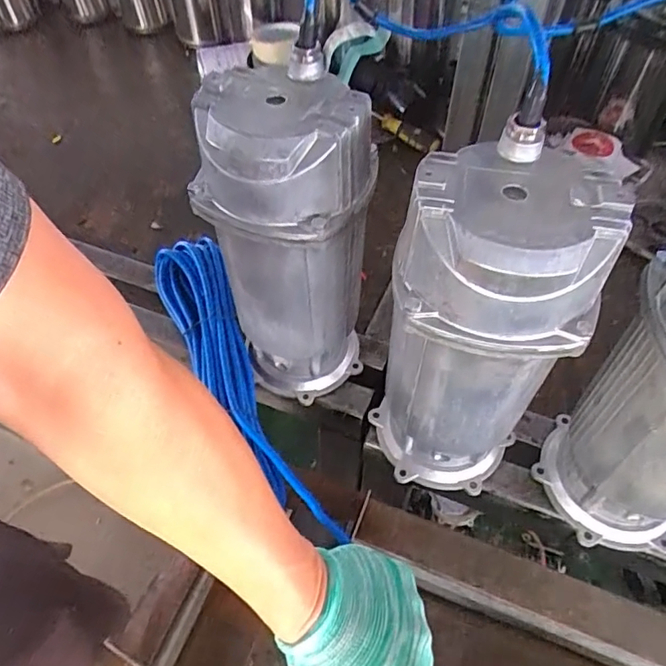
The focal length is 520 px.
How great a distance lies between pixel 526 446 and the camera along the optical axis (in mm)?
528

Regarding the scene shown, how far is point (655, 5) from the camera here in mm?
695

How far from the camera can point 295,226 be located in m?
0.368

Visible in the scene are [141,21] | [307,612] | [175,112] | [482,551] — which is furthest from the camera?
[175,112]

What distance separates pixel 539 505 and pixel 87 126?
1348mm

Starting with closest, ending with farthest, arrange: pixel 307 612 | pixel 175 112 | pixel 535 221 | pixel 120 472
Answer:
1. pixel 120 472
2. pixel 535 221
3. pixel 307 612
4. pixel 175 112

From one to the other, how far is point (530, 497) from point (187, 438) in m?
0.359

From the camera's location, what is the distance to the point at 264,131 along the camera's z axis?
0.334 meters

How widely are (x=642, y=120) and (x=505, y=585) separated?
70.2 centimetres

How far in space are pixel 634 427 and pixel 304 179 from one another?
28.5 cm

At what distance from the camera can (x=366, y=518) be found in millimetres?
491

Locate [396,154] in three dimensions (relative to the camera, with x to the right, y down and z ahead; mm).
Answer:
(105, -295, 857)

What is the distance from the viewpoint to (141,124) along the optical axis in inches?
50.68

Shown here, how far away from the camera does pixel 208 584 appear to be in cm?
49.4

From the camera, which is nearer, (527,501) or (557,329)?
(557,329)

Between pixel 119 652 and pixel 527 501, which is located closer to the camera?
pixel 119 652

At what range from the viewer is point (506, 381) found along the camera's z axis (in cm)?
34.5

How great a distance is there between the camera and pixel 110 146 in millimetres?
1301

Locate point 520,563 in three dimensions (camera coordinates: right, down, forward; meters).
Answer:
(0.163, 0.200, 0.451)

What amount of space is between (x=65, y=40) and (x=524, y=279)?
4.496 ft

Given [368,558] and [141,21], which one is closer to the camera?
[368,558]

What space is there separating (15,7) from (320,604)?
140.2 centimetres

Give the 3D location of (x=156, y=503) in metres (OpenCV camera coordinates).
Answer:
(-0.092, 0.088, 0.269)
